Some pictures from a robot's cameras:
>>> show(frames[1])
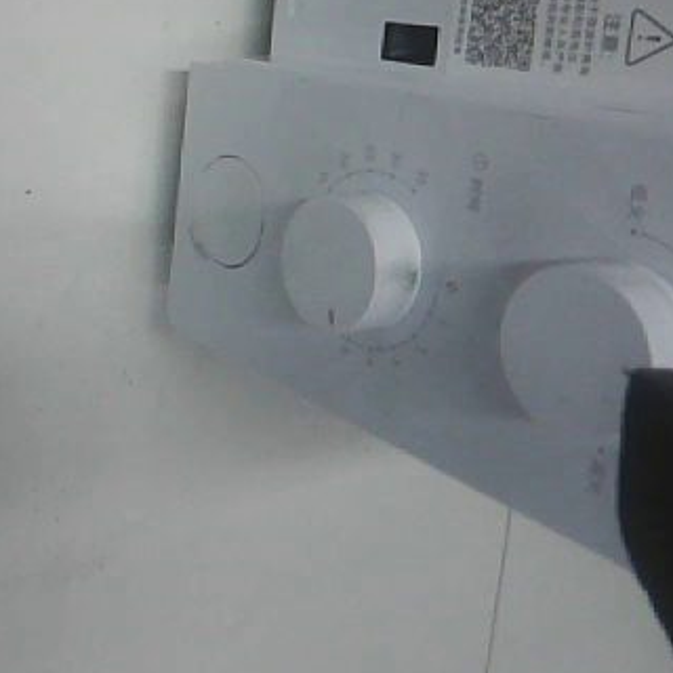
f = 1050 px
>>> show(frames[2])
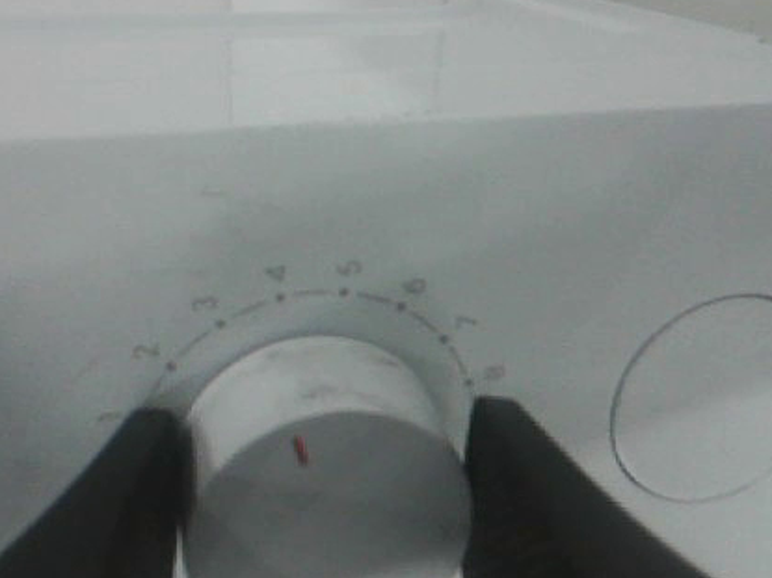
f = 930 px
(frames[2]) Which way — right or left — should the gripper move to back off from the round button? left
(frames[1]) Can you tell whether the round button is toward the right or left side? left
